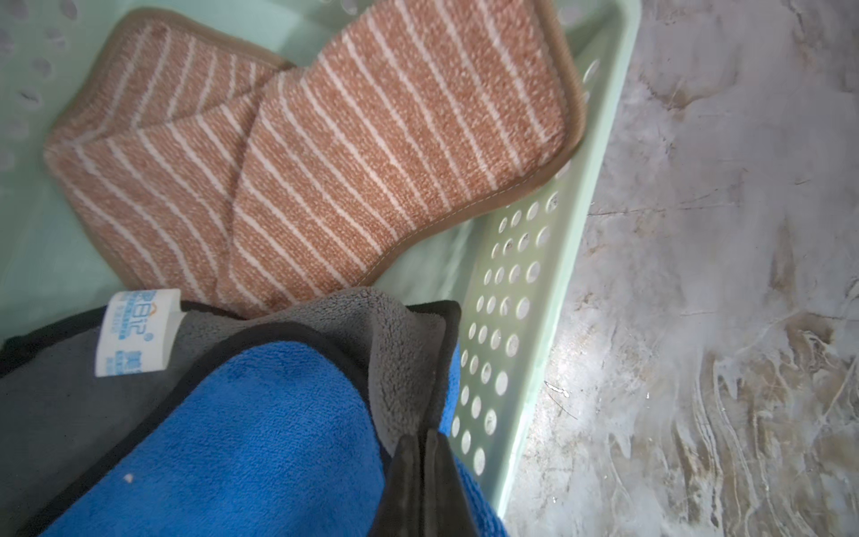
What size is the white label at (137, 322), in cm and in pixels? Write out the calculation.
Physical size ≈ 3.6 cm
Edges: (136, 291), (141, 372)
Apparent size = √((141 - 136)² + (372 - 291)²) = 81 px
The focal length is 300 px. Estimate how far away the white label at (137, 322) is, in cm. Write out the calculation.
Distance from the camera = focal length × physical size / apparent size = 300 × 3.6 / 81 = 13.3 cm
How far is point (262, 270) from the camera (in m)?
0.15
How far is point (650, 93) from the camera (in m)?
0.21
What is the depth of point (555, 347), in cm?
19.3
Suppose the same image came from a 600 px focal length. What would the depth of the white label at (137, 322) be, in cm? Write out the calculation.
Distance from the camera = focal length × physical size / apparent size = 600 × 3.6 / 81 = 26.7 cm
